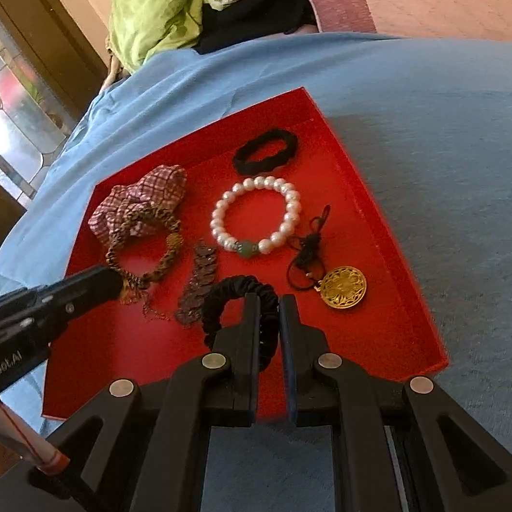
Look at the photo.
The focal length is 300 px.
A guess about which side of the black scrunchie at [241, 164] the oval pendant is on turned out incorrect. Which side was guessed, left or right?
left

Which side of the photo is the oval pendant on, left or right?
right

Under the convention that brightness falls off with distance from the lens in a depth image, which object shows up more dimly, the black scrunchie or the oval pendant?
the black scrunchie

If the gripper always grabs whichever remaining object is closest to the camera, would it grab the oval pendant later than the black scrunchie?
no

